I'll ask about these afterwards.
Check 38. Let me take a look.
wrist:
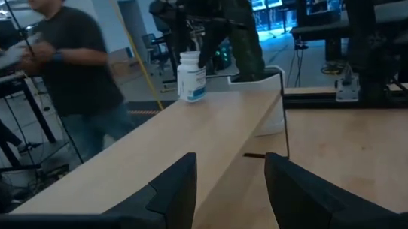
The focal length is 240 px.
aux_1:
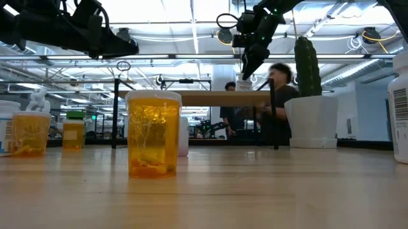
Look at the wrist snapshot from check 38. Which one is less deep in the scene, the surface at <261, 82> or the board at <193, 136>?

The board at <193, 136>.

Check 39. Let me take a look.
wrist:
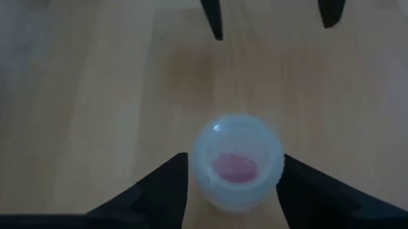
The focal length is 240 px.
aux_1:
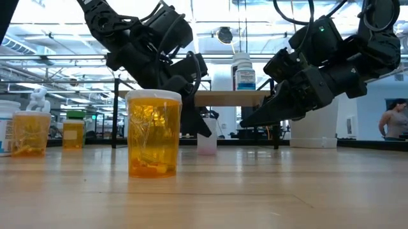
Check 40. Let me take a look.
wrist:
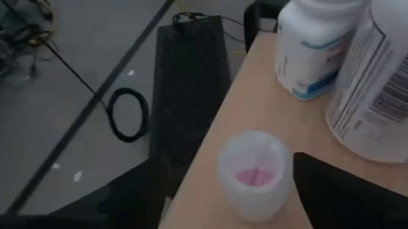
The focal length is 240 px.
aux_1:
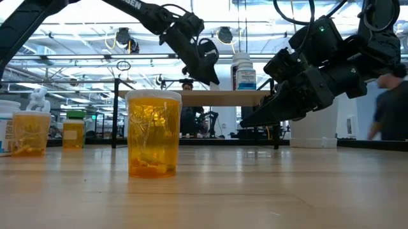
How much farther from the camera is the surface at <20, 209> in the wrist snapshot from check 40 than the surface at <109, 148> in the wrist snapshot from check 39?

113.6cm.

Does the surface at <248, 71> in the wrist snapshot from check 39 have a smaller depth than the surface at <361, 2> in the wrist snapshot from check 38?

Yep.

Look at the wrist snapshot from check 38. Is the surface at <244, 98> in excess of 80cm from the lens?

Nope.

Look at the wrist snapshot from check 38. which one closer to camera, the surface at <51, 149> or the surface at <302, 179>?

The surface at <302, 179>.

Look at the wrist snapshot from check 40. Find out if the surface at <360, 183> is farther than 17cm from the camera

Nope.

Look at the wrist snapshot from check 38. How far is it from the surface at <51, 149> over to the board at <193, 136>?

~300.1cm.

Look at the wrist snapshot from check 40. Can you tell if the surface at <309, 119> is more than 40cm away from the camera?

Nope.

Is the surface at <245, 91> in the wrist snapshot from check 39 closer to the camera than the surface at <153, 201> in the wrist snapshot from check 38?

Nope.

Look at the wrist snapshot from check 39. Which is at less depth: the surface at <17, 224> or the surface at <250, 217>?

The surface at <17, 224>.

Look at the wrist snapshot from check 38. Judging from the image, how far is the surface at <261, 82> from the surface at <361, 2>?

~27.0cm.

